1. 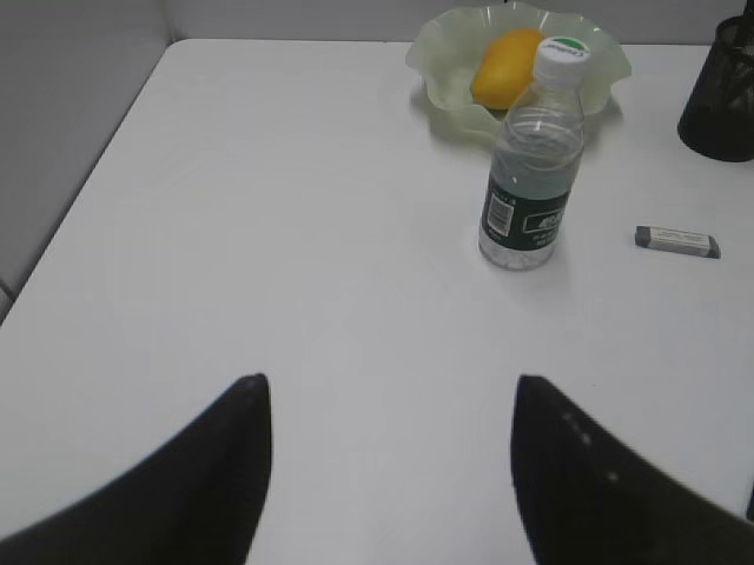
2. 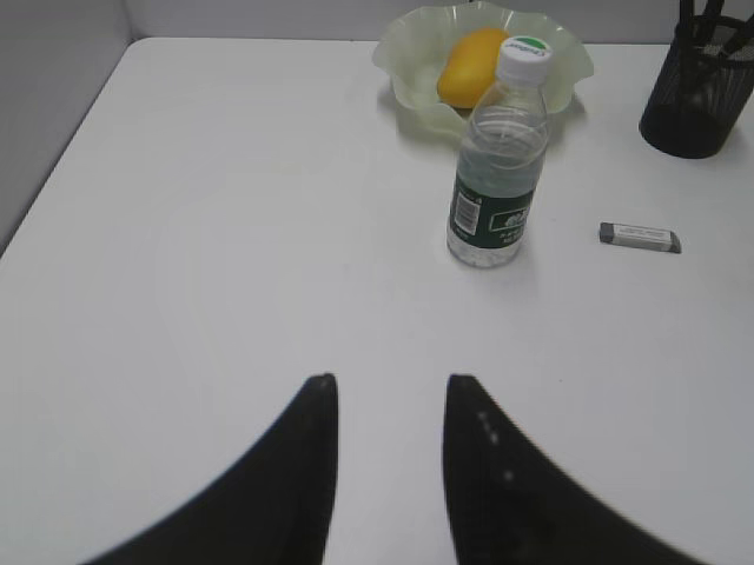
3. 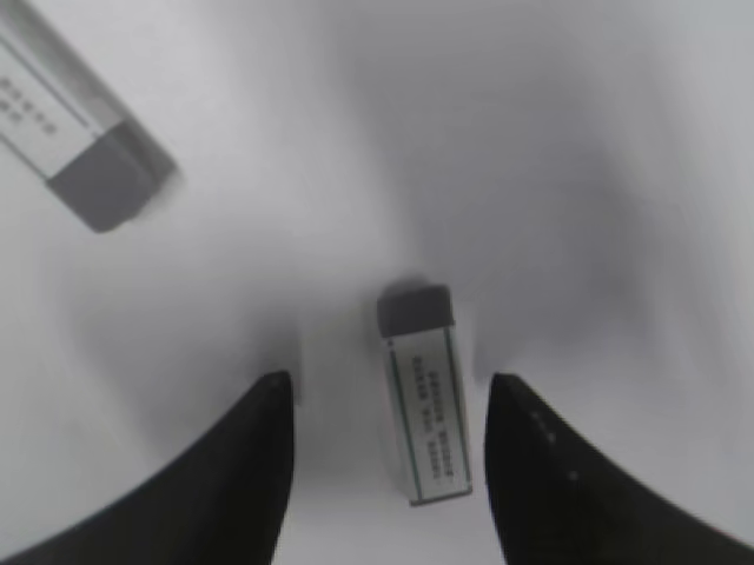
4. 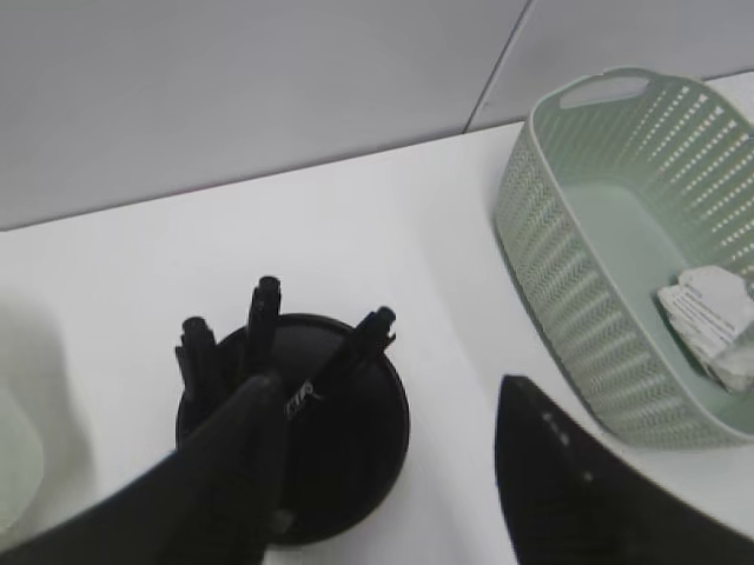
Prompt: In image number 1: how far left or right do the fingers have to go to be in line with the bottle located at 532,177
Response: 9.8 cm right.

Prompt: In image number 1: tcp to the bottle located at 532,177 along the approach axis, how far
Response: 27.8 cm.

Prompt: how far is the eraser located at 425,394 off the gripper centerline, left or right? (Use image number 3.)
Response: 0.8 cm right.

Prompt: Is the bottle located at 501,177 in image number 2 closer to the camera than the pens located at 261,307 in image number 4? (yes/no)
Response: No.

